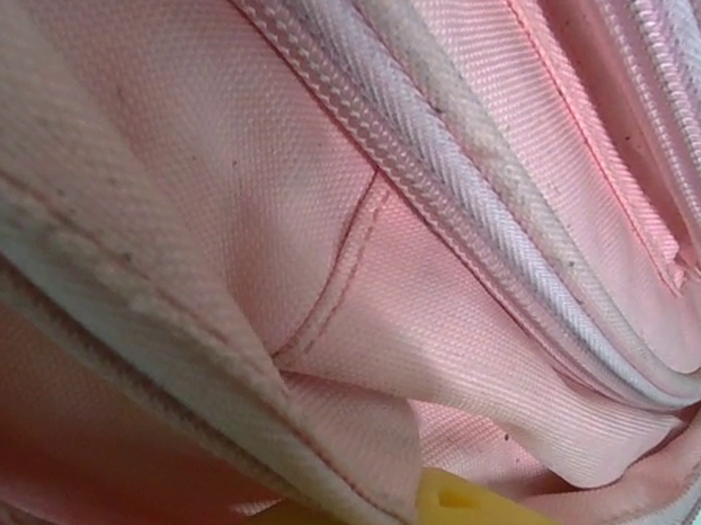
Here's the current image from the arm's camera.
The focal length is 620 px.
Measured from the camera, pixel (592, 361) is 105 millimeters away.
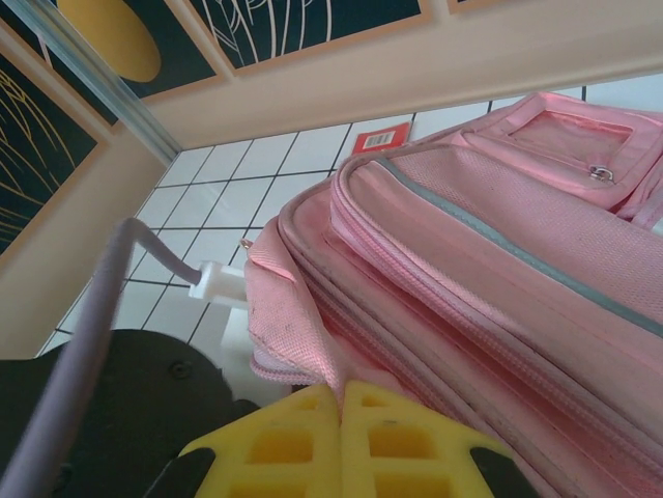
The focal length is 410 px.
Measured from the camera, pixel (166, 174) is 796 millimeters away.
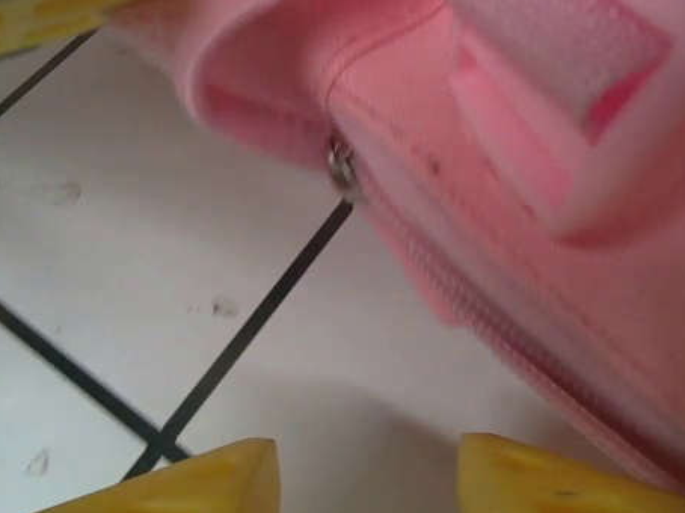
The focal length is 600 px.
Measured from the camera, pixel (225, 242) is 142 millimeters away.
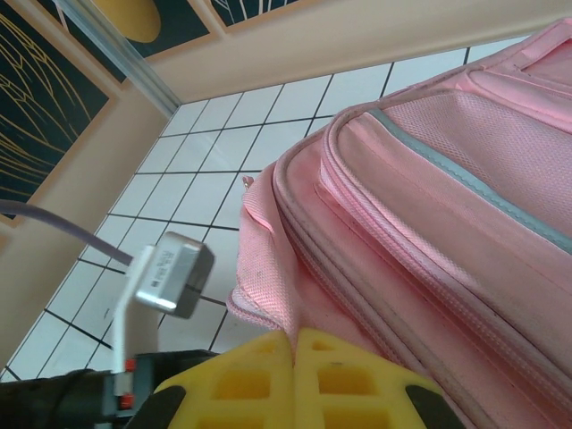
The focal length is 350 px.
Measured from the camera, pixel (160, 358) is 160 millimeters away.
